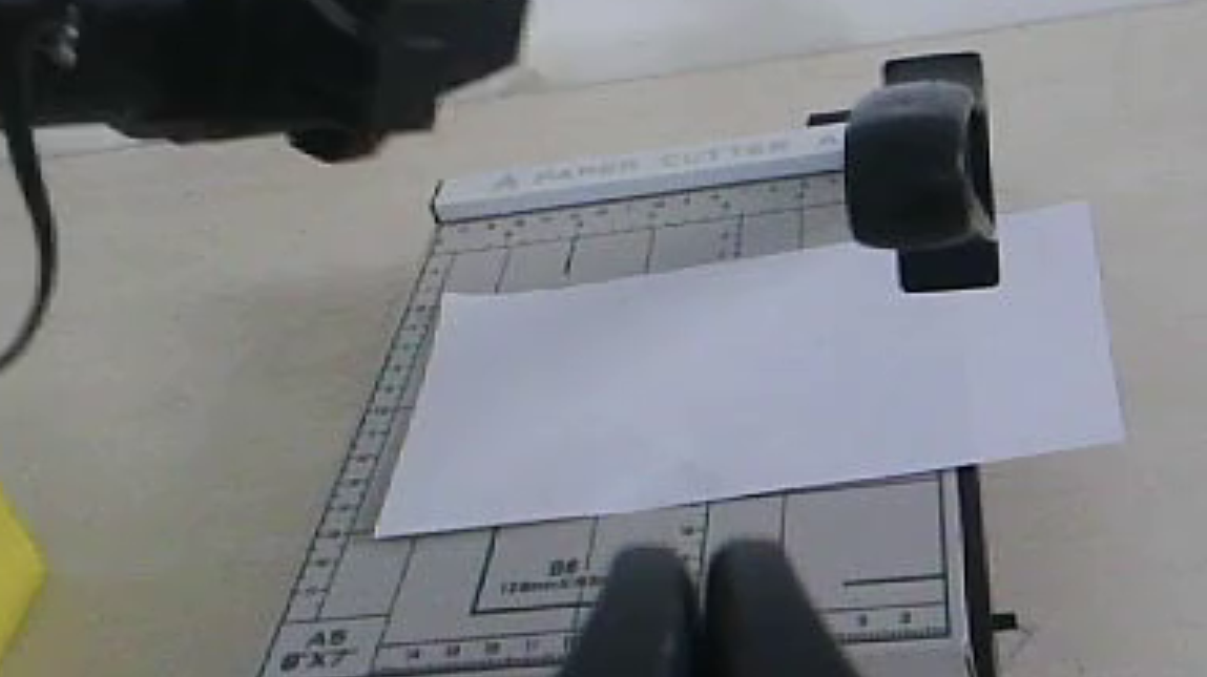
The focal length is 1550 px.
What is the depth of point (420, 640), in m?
0.390
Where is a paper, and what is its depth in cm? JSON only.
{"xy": [789, 369], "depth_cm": 44.7}
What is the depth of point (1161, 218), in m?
0.533
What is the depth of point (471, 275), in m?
0.530
